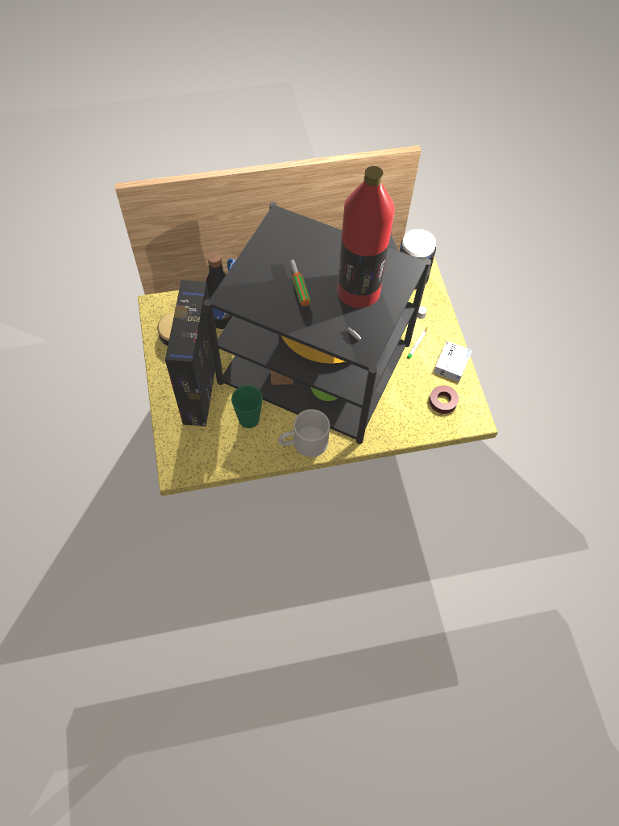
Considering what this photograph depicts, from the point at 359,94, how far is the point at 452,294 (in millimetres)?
1201

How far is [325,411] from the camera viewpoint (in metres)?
1.685

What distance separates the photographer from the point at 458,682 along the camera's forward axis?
86.69 inches

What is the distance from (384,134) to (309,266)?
2067mm

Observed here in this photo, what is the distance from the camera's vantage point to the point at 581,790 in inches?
81.56

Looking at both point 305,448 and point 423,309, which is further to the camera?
point 423,309

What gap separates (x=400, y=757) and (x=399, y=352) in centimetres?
117.6

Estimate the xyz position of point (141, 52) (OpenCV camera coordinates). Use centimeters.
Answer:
(-80.9, -173.2, 354.1)

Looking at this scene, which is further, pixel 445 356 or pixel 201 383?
pixel 445 356

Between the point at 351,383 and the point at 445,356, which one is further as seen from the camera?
the point at 445,356

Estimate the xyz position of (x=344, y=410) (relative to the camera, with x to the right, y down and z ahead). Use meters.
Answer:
(0.080, -0.005, 1.688)

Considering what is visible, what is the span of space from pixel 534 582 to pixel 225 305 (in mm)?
1468

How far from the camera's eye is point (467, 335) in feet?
9.186

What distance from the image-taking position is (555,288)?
2919mm

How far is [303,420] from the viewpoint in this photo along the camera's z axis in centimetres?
164.1

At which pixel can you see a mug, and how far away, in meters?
(310, 430), 1.670 meters

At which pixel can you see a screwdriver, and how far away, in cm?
[300, 285], 146.0 cm

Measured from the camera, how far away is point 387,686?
2.192 m

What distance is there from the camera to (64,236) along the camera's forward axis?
2.986 m
